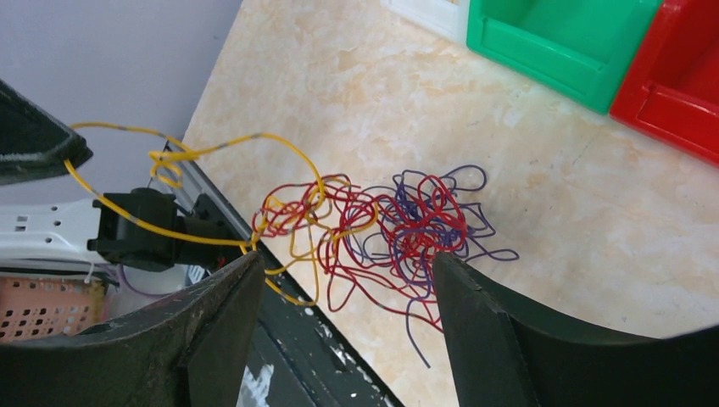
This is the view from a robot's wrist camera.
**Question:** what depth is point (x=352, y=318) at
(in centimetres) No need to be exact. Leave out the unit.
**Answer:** 35

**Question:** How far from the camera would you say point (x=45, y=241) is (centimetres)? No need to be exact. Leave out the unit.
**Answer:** 37

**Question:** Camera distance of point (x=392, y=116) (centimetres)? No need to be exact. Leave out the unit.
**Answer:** 37

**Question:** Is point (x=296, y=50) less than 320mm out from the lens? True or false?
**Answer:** False.

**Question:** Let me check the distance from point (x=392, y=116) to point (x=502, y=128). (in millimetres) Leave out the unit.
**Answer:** 114

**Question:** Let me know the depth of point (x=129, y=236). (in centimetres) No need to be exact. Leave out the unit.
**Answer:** 39

